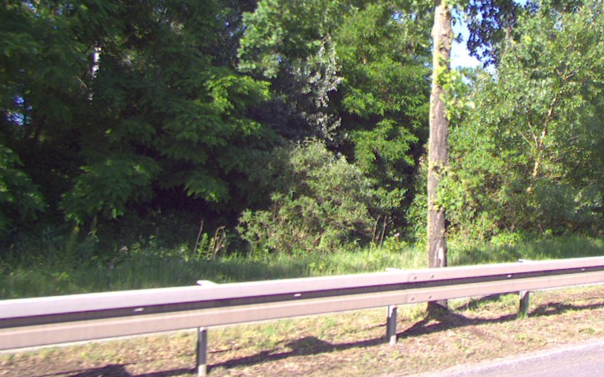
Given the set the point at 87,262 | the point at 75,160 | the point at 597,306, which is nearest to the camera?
the point at 597,306

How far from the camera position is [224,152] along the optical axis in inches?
548

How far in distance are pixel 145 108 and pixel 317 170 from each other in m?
3.84

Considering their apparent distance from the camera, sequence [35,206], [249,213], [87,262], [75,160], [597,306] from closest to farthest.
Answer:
[597,306], [87,262], [249,213], [35,206], [75,160]

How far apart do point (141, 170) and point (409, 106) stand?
971 cm

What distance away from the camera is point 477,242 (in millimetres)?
16856

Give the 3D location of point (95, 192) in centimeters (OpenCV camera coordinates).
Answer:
(-422, 8, 1316)

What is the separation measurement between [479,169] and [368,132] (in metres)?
3.73

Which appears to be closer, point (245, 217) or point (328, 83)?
point (245, 217)

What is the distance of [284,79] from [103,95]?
568cm

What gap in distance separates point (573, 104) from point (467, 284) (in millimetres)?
14598

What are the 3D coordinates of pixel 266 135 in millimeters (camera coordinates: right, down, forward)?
(-808, -1201, 14910)

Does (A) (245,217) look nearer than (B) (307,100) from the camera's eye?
Yes

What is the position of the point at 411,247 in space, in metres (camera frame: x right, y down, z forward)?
(2.51, 1.30, 14.34)

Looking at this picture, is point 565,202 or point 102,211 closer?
point 102,211

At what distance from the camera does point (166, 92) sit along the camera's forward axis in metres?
13.6

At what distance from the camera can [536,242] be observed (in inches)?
590

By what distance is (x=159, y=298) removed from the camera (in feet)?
28.5

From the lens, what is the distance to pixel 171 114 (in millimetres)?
13415

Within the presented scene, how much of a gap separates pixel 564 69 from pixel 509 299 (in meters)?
13.3

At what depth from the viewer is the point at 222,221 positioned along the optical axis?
16517 mm

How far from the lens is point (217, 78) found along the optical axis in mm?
12643

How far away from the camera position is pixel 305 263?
1127cm
